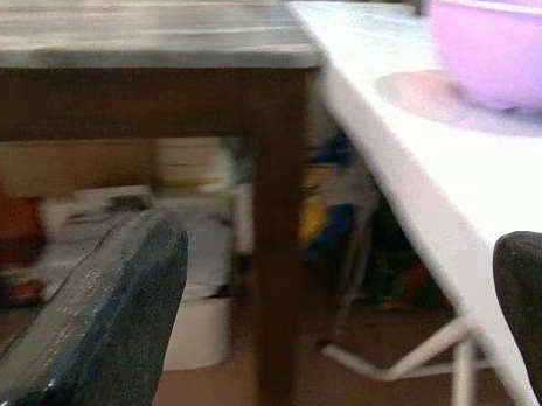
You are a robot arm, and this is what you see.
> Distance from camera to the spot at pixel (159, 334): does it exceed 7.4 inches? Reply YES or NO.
NO
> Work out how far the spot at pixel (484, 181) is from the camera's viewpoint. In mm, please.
Approx. 211 millimeters
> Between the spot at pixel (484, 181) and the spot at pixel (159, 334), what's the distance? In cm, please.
Approx. 17.5 centimeters
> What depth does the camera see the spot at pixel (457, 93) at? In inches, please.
Approx. 12.7 inches
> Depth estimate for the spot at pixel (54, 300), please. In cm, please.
Approx. 6.9 centimeters
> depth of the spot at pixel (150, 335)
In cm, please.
Approx. 7.9 centimeters
